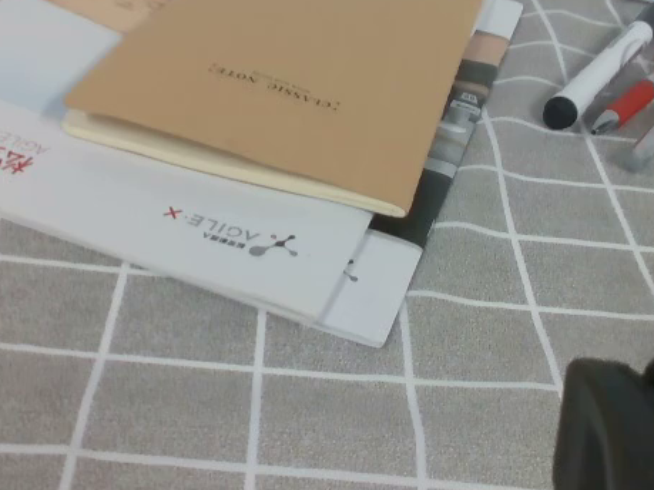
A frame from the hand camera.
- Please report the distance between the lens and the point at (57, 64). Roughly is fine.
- 378 mm
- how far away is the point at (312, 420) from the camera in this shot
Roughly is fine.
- 260 mm
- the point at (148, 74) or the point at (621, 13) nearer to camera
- The point at (148, 74)
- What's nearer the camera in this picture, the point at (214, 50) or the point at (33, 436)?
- The point at (33, 436)
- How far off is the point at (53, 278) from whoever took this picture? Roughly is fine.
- 290 mm
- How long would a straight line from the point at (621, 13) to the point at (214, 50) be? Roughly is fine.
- 256 mm
